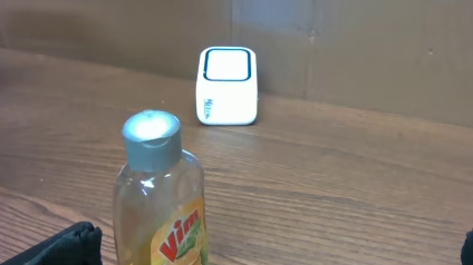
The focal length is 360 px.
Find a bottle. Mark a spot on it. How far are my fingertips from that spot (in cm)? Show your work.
Where the fingertips would meet: at (290, 243), depth: about 9.5 cm
Bottle: at (158, 203), depth: about 21.3 cm
Ahead = object depth - fingertip depth = 21.3 - 9.5 = 11.8 cm
Right of the fingertips: about -7.8 cm
Down from the fingertips: about 2.0 cm
Straight-line distance = sqrt(ahead^2 + right^2 + down^2) = sqrt(11.8^2 + (-7.8)^2 + 2.0^2) = 14.3 cm
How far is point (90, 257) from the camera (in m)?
0.09
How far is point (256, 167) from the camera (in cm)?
45.4
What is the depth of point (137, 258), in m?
0.22
